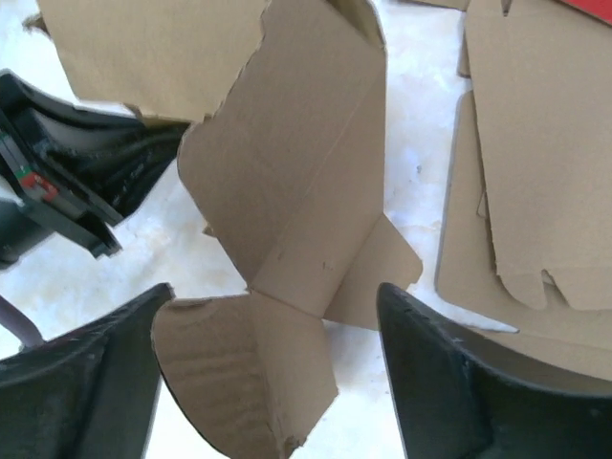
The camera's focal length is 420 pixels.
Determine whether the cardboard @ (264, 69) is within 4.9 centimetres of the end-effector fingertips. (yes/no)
no
